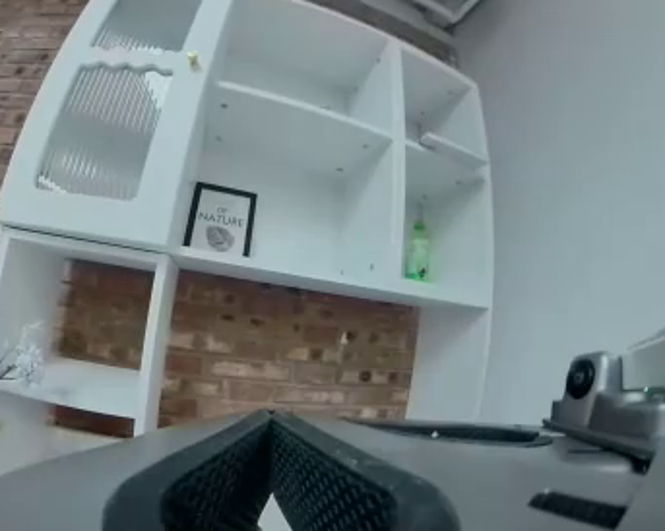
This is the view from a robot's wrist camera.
[INFO] the surface at (336,49) observed depth: 0.680 m
[INFO] measured depth of the cabinet door located at (113,99): 0.354 m
[INFO] nearer the camera, the surface at (388,30) or the surface at (10,188): the surface at (10,188)
